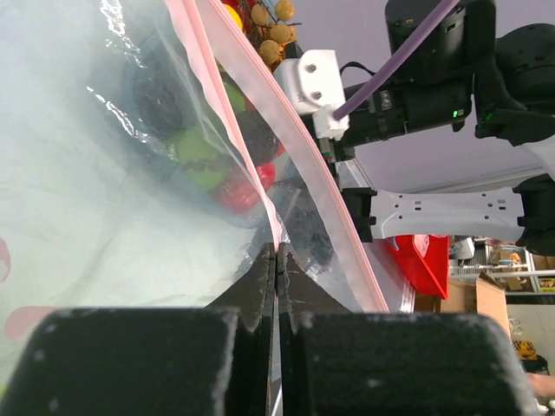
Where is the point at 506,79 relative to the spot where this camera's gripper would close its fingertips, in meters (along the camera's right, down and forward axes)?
(0.184, -0.116, 0.118)

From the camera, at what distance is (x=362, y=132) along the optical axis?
0.309 meters

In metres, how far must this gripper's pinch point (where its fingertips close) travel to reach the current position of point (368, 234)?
0.369

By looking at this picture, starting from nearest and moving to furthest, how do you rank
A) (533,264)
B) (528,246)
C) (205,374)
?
(205,374) < (528,246) < (533,264)

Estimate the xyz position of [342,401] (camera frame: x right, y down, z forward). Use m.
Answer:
(0.006, 0.017, 0.029)

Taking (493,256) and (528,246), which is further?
(493,256)

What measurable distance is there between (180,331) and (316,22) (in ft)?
2.312

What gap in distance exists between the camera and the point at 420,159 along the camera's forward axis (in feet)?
2.641

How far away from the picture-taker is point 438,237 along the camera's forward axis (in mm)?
1046

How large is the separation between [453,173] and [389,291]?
33.0 cm

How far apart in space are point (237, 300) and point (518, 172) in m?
0.877

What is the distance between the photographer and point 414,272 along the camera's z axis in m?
0.923

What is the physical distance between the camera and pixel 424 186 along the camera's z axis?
0.869 metres

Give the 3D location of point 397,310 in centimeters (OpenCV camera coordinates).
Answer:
(31.4, 28.1, 88.2)

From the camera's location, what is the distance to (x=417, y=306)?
1134 mm

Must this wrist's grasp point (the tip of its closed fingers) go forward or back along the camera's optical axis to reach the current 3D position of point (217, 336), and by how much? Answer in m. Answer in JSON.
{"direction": "back", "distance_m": 0.116}

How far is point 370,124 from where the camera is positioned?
304 mm

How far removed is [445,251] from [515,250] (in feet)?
9.879

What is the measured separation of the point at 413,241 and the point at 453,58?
2.110 feet

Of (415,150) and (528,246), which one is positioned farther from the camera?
(415,150)

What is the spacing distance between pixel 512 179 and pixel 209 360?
0.916m

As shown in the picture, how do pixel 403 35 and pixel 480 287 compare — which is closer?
pixel 403 35

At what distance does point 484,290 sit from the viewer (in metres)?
1.231

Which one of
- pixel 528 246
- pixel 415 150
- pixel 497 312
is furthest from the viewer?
pixel 497 312

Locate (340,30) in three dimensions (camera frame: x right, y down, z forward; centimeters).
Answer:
(11.7, -32.4, 63.7)

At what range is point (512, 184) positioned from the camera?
765 mm

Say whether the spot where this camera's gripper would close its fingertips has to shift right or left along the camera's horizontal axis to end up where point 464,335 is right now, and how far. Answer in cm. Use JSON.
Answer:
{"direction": "right", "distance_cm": 2.0}
